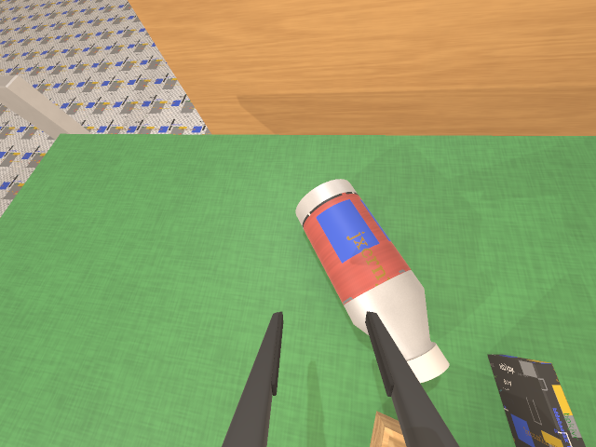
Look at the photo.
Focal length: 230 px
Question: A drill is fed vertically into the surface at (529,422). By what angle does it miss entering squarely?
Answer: 90°

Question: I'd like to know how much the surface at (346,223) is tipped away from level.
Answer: 0°

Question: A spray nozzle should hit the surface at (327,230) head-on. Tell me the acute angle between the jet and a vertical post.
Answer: 32°

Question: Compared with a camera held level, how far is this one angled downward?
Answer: 65°

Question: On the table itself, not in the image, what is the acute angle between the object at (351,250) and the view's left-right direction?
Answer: 65°

